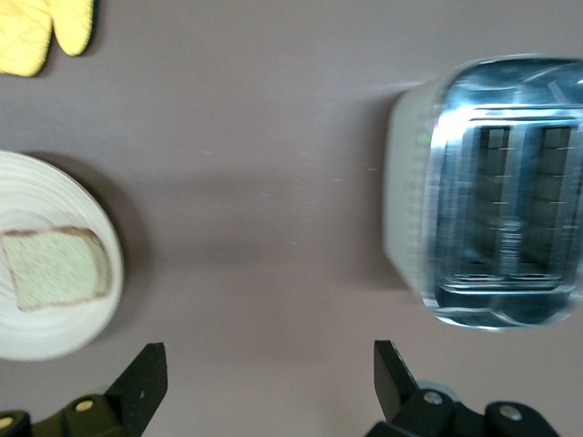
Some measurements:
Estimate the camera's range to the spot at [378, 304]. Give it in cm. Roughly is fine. 53
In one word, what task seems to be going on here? Toasting
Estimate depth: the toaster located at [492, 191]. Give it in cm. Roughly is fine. 32
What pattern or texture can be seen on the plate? The plate has fine circular ridges around its rim.
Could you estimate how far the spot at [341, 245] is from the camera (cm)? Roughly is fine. 51
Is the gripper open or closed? The gripper is open, with its two black fingers spread apart.
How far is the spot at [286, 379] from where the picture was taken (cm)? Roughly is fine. 56
